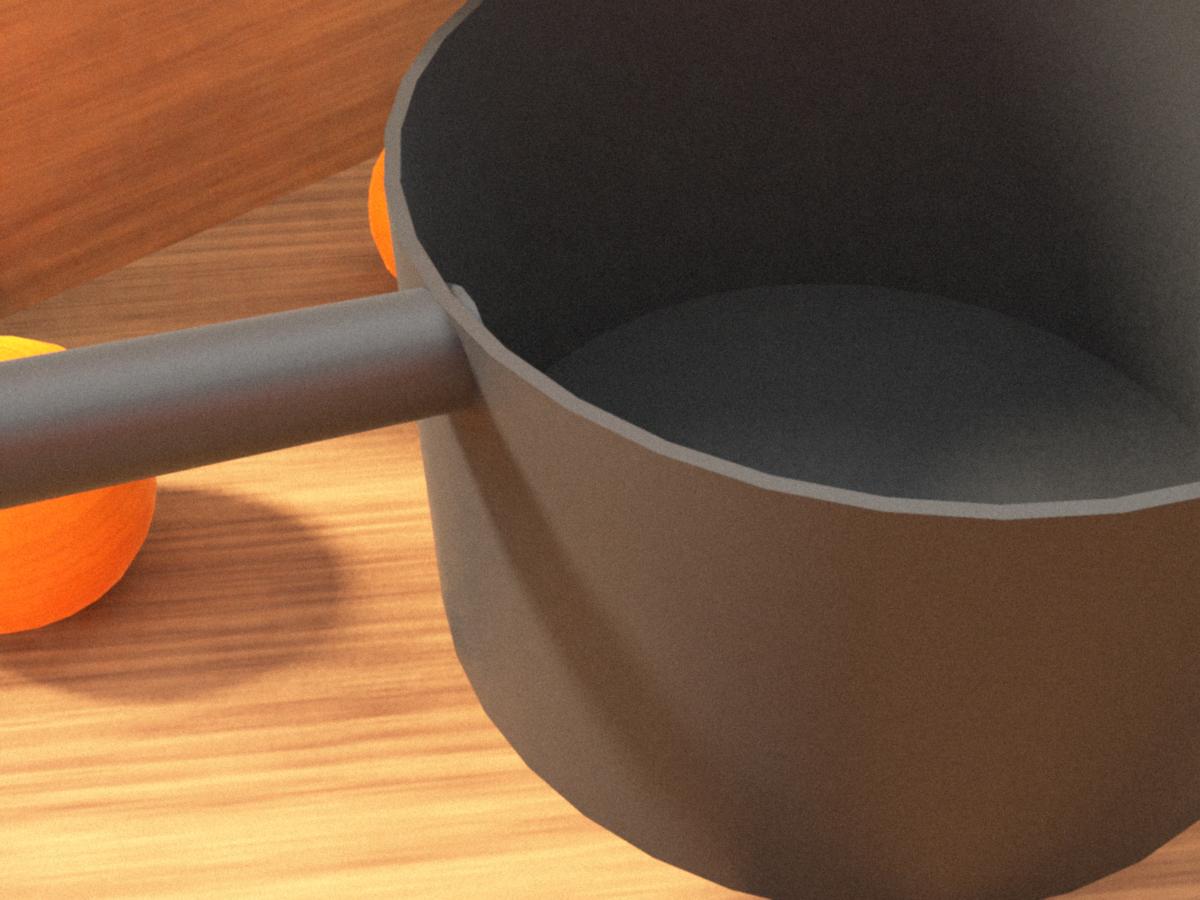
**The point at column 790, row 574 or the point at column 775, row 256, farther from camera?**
The point at column 775, row 256

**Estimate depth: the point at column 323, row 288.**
46.8 cm

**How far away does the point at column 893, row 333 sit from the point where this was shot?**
44.8 cm

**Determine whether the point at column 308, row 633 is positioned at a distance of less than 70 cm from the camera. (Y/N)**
Y

